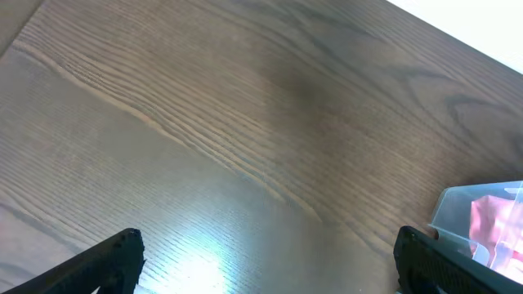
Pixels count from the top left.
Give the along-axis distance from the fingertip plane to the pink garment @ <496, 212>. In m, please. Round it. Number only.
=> 0.18
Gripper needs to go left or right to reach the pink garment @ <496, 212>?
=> right
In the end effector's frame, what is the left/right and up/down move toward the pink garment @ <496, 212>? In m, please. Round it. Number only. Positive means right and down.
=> [0.29, 0.14]
